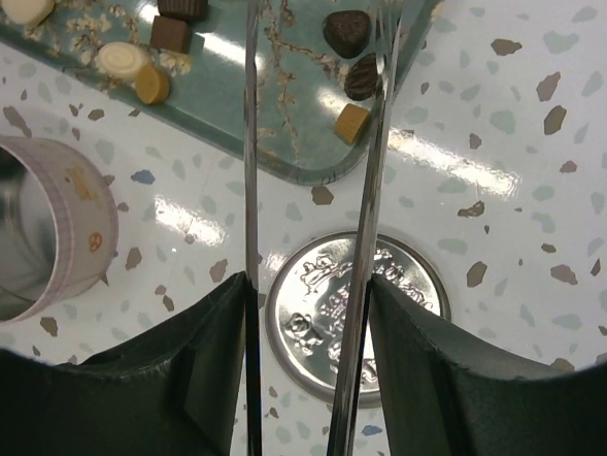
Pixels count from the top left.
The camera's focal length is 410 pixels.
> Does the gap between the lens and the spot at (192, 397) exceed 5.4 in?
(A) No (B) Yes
A
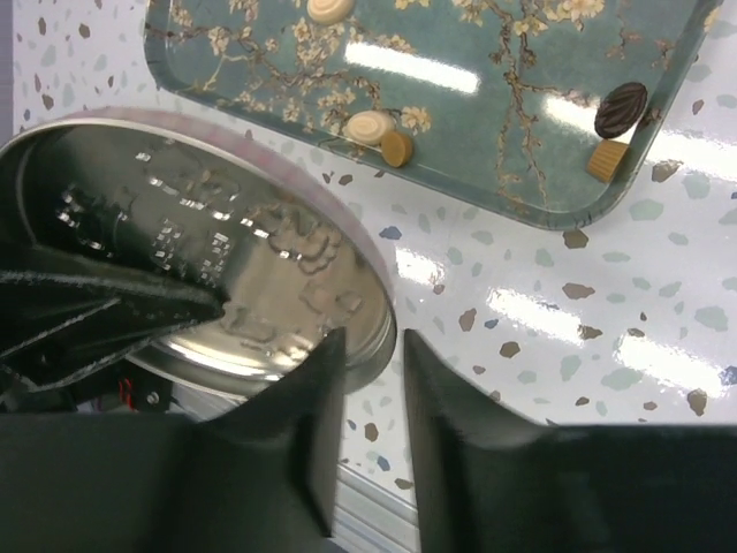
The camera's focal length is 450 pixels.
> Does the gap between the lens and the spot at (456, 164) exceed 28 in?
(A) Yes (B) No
B
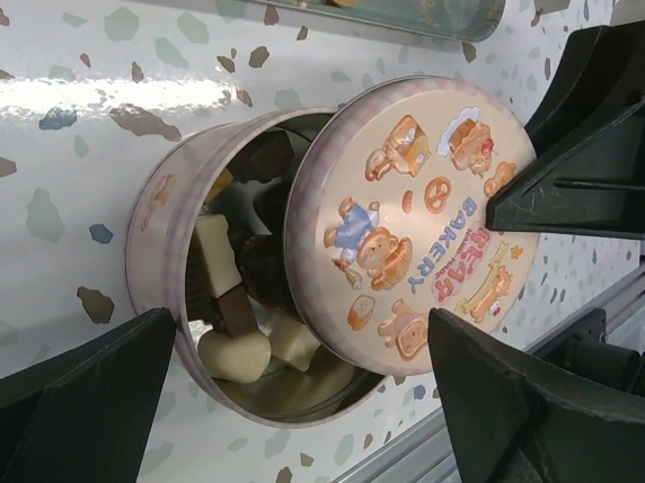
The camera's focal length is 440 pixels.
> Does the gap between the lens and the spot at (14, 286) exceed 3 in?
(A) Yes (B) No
A
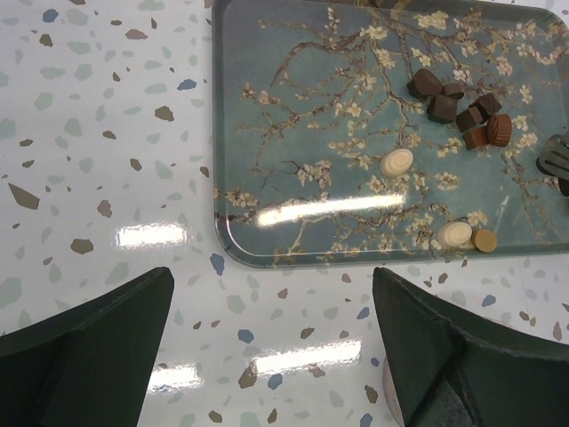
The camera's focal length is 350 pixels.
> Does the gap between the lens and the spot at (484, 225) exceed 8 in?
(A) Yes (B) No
A
